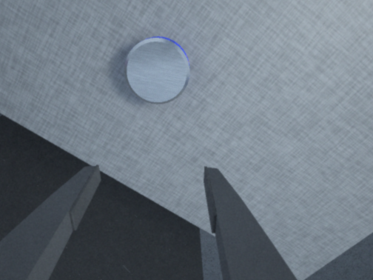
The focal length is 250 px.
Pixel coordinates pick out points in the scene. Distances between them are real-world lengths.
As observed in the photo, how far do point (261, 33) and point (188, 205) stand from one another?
0.299 metres

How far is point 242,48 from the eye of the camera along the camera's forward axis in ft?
1.110

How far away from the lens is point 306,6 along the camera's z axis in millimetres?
318

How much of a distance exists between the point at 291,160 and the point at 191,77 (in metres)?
0.210

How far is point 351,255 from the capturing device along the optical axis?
1419 millimetres

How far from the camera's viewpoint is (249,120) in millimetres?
384

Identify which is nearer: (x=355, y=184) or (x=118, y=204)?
(x=355, y=184)

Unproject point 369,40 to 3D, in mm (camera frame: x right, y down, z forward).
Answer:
(235, -129, 337)

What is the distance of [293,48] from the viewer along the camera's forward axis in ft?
1.114

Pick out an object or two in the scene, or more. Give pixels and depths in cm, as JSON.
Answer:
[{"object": "can", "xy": [157, 70], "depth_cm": 31.4}]

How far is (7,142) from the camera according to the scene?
0.728 metres

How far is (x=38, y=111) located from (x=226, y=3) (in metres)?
0.312

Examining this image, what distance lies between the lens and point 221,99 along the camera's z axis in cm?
36.8

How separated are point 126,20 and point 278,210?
395 mm

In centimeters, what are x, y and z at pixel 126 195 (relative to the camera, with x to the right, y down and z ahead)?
(-21.5, 19.7, 89.2)

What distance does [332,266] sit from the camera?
4.771ft

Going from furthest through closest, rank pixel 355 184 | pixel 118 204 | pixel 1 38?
pixel 118 204
pixel 355 184
pixel 1 38
